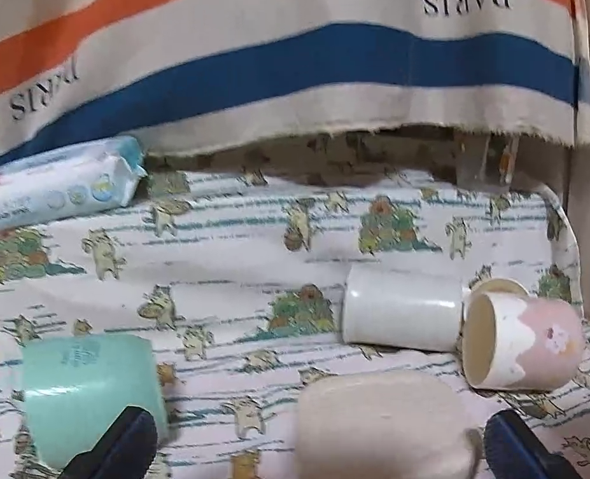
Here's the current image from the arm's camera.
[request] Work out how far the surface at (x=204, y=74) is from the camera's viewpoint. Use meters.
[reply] roughly 0.387 meters
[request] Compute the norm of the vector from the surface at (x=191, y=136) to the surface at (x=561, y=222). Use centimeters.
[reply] roughly 50.4 centimeters
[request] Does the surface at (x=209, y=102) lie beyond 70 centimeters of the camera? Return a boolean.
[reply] false
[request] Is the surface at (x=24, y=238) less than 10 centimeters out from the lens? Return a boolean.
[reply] false
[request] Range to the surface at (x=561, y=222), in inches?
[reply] roughly 18.5 inches
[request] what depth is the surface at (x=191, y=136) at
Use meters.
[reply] roughly 0.422 meters
